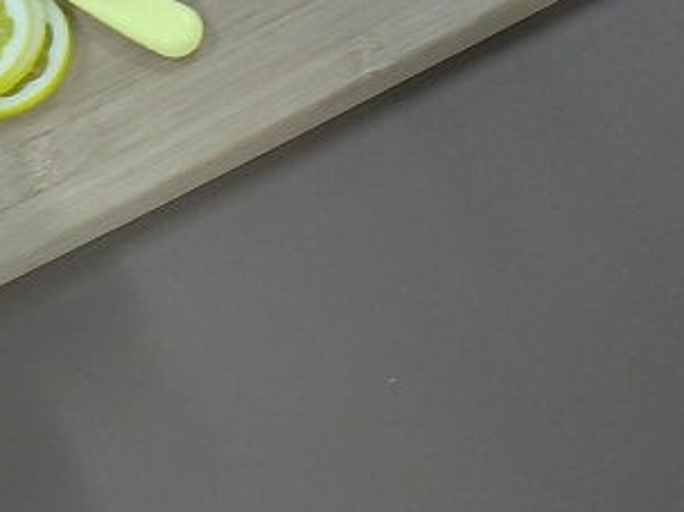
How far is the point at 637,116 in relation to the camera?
428 mm

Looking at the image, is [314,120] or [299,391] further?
[314,120]

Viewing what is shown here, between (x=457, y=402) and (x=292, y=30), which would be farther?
(x=292, y=30)

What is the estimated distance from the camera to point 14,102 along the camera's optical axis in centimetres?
40.7

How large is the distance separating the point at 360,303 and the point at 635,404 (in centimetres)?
11.0

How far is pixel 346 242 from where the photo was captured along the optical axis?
41.4cm

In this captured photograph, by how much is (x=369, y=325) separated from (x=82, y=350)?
11.1 cm

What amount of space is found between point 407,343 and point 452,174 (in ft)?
0.236

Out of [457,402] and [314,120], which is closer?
[457,402]

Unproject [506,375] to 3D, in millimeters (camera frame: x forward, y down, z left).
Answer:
(394, 45, -62)

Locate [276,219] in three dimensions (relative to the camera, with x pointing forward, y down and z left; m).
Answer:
(0.418, -0.014, 0.026)

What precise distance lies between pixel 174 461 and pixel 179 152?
0.389 ft

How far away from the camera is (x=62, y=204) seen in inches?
15.93

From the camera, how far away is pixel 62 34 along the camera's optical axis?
1.369 ft

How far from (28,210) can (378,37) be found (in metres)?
0.152

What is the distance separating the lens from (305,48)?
16.61 inches

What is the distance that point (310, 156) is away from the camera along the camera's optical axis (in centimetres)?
42.6

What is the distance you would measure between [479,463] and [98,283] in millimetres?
163

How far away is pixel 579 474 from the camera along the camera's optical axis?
38.0 cm

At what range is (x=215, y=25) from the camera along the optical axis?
426 mm

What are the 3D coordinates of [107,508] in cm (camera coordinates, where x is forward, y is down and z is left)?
(38.1, 9.3, 8.7)
